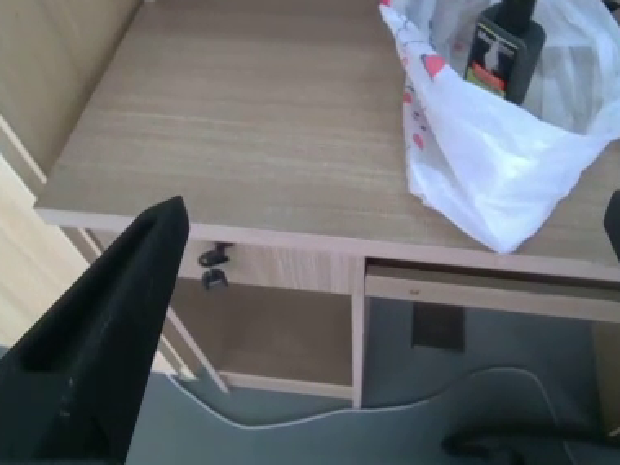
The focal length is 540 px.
Q1. Can you tell how far the point at <248, 287> is from the camera? Tell me briefly.
A1. Approximately 112.7 cm.

Q2. Can you tell how far the point at <519, 371> is from the camera? Tell me briefly.
A2. Approximately 112.6 cm.

Q3. Can you tell how far the point at <115, 407> is from the camera? Tell me briefly.
A3. Approximately 9.5 cm.

Q4. Can you tell how far the point at <266, 54> is from the camera? Tell me briefly.
A4. Approximately 64.3 cm.

Q5. Can you tell how far the point at <312, 356> is from the camera? Tell me briefly.
A5. Approximately 105.5 cm.

Q6. Can you tell how far the point at <395, 449> is from the camera? Tell me briefly.
A6. Approximately 105.9 cm.

Q7. How far into the scene is the point at <323, 346>, counting from the camera? Tell me briefly.
A7. 106.4 cm or so.

Q8. How far do you reckon the point at <323, 346> is from the point at <519, 371>? Tell me briefly.
A8. Looks like 42.9 cm.

